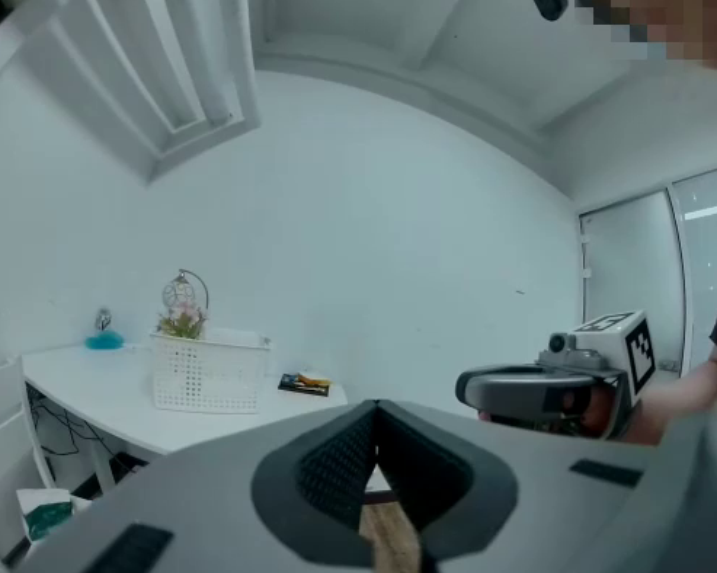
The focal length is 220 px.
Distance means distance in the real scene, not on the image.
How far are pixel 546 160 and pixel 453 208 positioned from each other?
1684 mm

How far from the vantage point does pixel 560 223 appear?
4.771 ft

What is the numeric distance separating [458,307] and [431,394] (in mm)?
510

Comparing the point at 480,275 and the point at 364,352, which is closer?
the point at 364,352

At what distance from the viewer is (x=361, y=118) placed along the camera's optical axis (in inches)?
44.96

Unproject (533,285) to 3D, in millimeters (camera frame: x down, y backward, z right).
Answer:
(-11, -1306, 1246)

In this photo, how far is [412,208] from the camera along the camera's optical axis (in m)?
1.150

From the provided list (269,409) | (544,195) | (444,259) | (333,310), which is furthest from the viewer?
(544,195)

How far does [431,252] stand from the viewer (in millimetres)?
1150

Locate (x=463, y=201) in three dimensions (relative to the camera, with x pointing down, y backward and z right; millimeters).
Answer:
(-536, -1232, 646)

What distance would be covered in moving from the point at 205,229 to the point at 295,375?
0.802 metres

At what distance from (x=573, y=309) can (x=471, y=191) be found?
1393 mm

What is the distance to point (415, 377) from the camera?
1069 mm

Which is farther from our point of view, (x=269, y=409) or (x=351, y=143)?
(x=351, y=143)

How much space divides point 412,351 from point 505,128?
7.496ft

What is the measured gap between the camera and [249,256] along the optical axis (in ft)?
3.144

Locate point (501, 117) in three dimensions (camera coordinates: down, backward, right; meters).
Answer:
(-1.714, -1.619, 1.392)

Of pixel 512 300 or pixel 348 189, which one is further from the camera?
pixel 512 300

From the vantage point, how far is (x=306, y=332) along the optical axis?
983 mm

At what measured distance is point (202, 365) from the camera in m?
0.499

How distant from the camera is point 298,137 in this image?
105.6 centimetres

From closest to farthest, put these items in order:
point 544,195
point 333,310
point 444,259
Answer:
point 333,310 < point 444,259 < point 544,195

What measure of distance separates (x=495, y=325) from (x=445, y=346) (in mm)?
391
